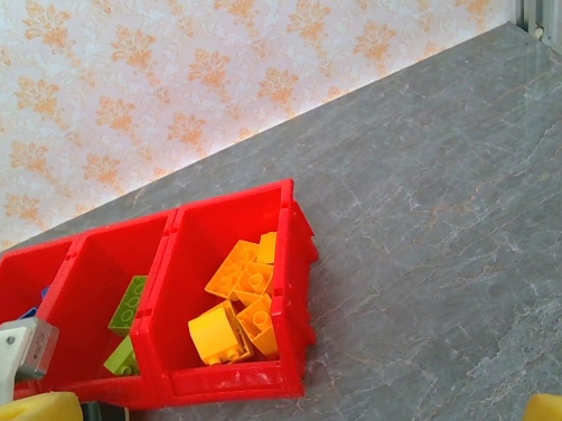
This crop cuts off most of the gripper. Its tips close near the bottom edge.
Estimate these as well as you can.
**how far is the orange-yellow studded plastic brick at pixel <243, 253> in front of gripper along the direction its pointing
Tell me briefly.**
Close to 31.2 cm.

**Can you confirm the orange-yellow studded plastic brick at pixel <243, 253> lies to the right of the end effector? Answer yes or no.**
No.

**Find: distance between gripper tips and the red tray at pixel <178, 245>. Tell me briefly.**
It's 32.7 cm.

